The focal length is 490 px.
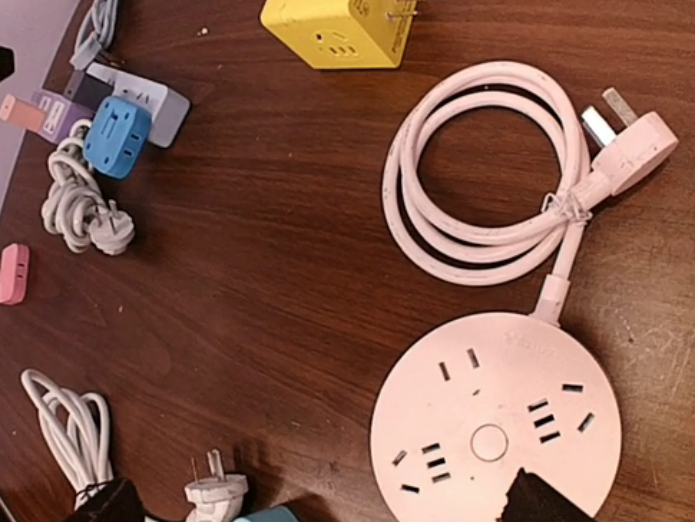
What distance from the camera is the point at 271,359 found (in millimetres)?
263

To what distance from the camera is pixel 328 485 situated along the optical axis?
230mm

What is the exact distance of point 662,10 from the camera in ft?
0.61

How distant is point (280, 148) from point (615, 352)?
0.712ft

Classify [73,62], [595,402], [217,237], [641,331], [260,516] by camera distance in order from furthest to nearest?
1. [73,62]
2. [217,237]
3. [260,516]
4. [641,331]
5. [595,402]

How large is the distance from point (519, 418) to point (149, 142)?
1.116 ft

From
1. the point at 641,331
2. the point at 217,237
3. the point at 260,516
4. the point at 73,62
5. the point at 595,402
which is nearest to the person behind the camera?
the point at 595,402

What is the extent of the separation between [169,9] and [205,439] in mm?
388

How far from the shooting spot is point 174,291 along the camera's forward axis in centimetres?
31.5

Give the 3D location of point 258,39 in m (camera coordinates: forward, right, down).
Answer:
(0.326, -0.063, -0.162)

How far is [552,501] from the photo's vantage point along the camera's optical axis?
0.260ft

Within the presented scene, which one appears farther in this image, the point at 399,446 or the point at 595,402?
the point at 399,446

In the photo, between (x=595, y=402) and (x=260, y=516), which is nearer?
(x=595, y=402)

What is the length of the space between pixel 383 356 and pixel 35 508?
1.356ft

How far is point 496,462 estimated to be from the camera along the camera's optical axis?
6.54 inches

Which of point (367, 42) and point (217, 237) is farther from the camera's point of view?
point (217, 237)

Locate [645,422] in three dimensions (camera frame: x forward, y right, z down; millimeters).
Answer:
(165, 122, 65)

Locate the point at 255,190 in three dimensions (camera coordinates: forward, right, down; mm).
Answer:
(294, -56, -44)

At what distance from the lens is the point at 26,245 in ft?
1.52

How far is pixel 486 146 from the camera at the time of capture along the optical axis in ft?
0.74

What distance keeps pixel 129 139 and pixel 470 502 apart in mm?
308

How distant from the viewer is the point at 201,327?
0.968 ft

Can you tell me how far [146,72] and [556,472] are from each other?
1.427ft
